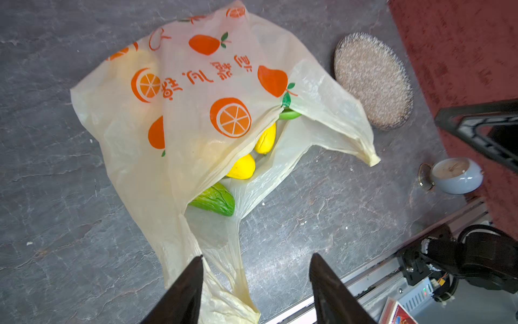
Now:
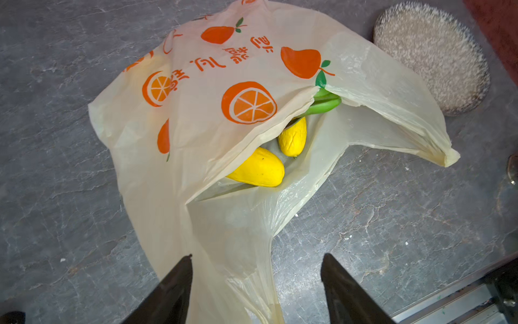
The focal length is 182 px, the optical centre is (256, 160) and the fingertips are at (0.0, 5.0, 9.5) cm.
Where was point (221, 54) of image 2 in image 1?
[209, 69]
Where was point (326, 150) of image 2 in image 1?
[290, 148]
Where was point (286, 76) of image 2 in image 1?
[260, 93]
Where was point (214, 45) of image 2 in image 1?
[202, 56]
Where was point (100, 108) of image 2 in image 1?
[83, 94]
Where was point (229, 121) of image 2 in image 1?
[216, 131]
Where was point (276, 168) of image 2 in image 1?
[248, 164]
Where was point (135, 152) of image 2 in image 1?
[126, 142]
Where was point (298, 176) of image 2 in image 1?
[265, 170]
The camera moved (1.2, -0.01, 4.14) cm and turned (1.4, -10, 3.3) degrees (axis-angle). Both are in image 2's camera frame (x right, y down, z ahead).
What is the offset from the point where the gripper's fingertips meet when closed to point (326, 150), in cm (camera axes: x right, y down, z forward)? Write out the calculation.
Same point in image 1: (290, 148)
Lens distortion: small
Without the rotation = (290, 148) rotated by (-1.4, 10, -3.3) degrees = (324, 149)
Shift in x = 324 - 326 = -2 px, too small to triangulate
Depth ≈ 29.9 cm
Right of the camera = (x - centre x) * depth / focal length = (326 - 256) * 29.9 / 182 = 11.5 cm
Down from the camera = (y - centre y) * depth / focal length = (150 - 160) * 29.9 / 182 = -1.6 cm
Offset = (right, down, depth) - fingertips = (11.5, -1.6, 29.9) - (0.0, 5.0, 9.5) = (11.5, -6.6, 20.4) cm
Would closing now pinch that exact spot? no
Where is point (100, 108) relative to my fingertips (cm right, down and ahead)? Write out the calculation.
Same point in image 1: (83, 94)
Lens distortion: small
Without the rotation = (83, 94) rotated by (-1.4, 10, -3.3) degrees = (134, 115)
Shift in x = 134 - 100 = 34 px
Pixels from centre = 134 - 256 = -122 px
Depth = (focal length * move right - pixels from centre * move ahead) / shift = (182 * 1.2 - (-122) * 4.14) / 34 = (218.4 - (-505.08)) / 34 = 723.48 / 34 = 21.3 cm
Right of the camera ≈ -18.4 cm
Down from the camera ≈ -5.7 cm
Offset = (right, down, depth) - fingertips = (-18.4, -5.7, 21.3) - (0.0, 5.0, 9.5) = (-18.4, -10.7, 11.8) cm
Would closing now pinch that exact spot? no
